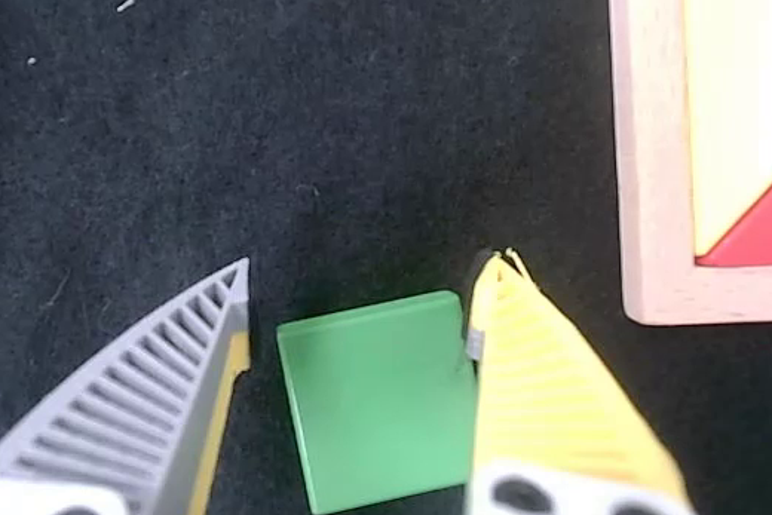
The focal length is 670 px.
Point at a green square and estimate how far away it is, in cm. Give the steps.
Location: (374, 401)
Edges: (365, 307), (403, 496)
Span in pixels = √((403 − 365)² + (496 − 307)²) = 193 px
Actual span ≈ 3.5 cm
Depth = focal length × actual span / span in pixels = 670 × 3.5 / 193 = 12.2 cm
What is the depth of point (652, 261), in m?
0.126
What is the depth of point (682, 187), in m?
0.126
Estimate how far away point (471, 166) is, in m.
0.132
